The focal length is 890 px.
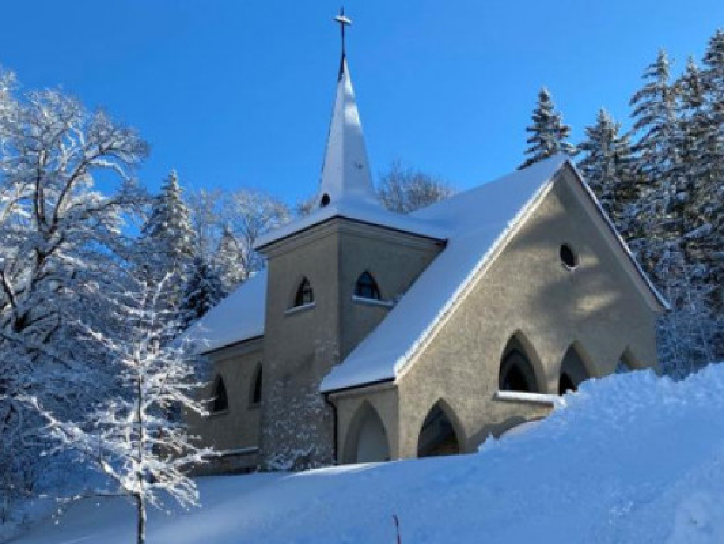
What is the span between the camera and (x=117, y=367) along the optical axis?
1884 centimetres

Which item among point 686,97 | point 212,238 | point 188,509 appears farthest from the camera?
point 212,238

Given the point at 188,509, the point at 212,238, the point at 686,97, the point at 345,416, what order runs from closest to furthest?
the point at 188,509, the point at 345,416, the point at 686,97, the point at 212,238

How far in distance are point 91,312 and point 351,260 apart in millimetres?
6345

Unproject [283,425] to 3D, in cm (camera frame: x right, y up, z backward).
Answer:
(-195, -378, -2202)

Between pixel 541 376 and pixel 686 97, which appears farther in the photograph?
pixel 686 97

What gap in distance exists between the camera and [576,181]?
944 inches

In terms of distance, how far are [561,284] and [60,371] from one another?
1247 centimetres

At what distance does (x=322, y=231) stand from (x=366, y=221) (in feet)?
3.69

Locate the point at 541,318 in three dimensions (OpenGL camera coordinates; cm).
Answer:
(441, -116, -2229)

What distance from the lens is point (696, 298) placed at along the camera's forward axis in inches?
1362

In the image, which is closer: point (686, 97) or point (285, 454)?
point (285, 454)

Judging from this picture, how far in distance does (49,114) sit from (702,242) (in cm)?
2694

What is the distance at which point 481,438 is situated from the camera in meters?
20.2

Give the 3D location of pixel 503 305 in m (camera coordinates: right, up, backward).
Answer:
(3.35, -0.79, -21.42)

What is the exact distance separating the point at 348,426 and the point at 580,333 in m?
6.97

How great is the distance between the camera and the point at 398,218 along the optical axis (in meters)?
22.9

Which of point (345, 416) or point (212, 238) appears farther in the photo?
point (212, 238)

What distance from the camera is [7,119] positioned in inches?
774

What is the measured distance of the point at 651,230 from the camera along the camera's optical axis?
37.8 metres

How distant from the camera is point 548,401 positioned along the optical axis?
21.3 metres

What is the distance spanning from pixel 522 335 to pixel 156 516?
9781 millimetres

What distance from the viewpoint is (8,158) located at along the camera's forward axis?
1953 cm
